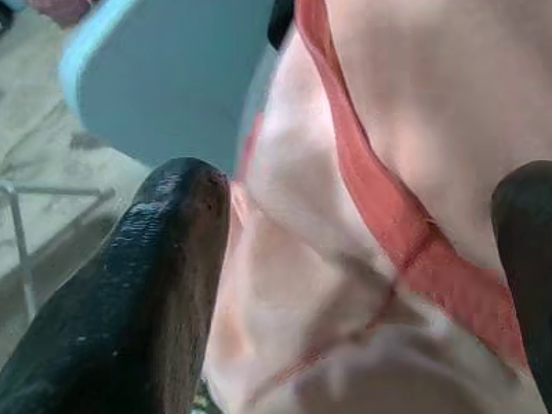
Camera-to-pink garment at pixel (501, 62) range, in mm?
108
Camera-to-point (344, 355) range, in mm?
129
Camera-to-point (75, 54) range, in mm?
286
